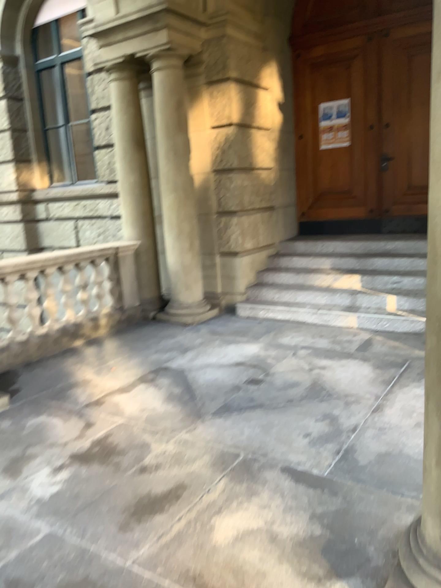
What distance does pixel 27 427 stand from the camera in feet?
11.1

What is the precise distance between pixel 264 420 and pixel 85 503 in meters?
1.25

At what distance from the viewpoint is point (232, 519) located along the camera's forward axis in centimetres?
230

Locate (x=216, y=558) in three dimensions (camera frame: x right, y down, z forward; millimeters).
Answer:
(-15, 1133, 2057)

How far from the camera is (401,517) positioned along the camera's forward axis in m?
2.21

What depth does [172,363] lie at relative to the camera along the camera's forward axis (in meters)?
4.49

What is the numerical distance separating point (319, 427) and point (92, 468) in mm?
1400

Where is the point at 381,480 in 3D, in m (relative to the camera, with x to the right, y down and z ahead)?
(0.82, 0.98, 2.50)

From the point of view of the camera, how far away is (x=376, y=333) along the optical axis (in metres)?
4.91

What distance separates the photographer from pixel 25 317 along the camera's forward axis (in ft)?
16.4

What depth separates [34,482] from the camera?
2.72 meters

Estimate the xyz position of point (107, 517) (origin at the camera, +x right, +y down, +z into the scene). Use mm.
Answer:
(-539, 1108, 2375)

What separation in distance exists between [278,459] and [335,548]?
29.1 inches

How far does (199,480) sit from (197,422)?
673mm

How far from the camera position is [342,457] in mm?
2748

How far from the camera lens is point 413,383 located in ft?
12.0

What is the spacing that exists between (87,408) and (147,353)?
123 cm
